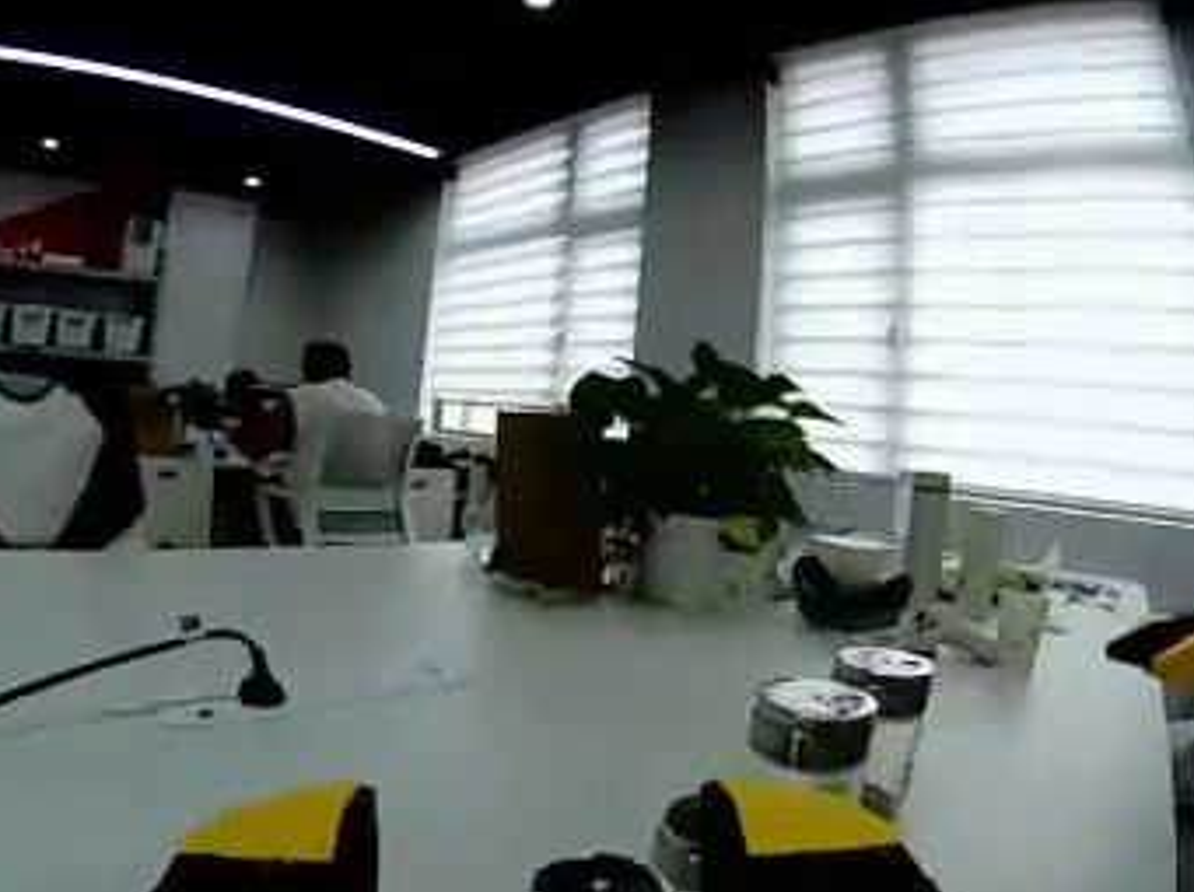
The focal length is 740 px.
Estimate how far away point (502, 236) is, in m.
4.043
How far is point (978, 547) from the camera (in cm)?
100.0
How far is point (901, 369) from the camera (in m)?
2.319
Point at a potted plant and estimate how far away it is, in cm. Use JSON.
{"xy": [698, 498], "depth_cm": 99.4}
